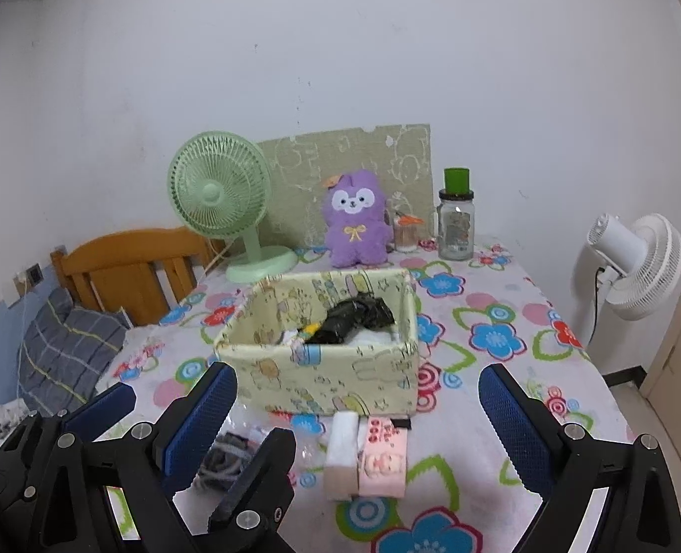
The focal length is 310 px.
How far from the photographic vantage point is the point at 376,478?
22.0 centimetres

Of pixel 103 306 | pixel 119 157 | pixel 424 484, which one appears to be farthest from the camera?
pixel 103 306

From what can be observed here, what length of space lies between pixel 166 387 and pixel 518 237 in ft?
2.69

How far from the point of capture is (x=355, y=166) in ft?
2.23

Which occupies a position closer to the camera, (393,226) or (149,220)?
(393,226)

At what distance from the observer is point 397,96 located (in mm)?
593

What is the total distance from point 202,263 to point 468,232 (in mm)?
684

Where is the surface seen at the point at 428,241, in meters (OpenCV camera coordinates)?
(0.211, -0.085, 0.710)

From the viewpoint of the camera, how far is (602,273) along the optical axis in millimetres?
541

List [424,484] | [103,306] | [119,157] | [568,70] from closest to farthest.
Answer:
[424,484] → [568,70] → [119,157] → [103,306]

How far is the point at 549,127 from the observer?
55.3 cm

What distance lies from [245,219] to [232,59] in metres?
0.44

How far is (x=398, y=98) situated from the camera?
1.953 ft

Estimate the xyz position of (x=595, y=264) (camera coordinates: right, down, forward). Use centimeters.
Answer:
(75.3, -4.0, 67.5)

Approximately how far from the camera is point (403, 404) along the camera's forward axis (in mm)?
275

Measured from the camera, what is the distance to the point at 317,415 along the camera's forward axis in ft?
1.00

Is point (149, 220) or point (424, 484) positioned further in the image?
point (149, 220)

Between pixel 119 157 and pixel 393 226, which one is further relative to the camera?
pixel 119 157

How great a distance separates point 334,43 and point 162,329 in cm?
70.3

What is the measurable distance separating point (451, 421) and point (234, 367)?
221 mm

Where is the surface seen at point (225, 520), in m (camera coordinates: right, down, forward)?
(-0.033, 0.066, 0.059)

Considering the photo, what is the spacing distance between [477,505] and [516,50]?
33.09 inches

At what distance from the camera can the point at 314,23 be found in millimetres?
529
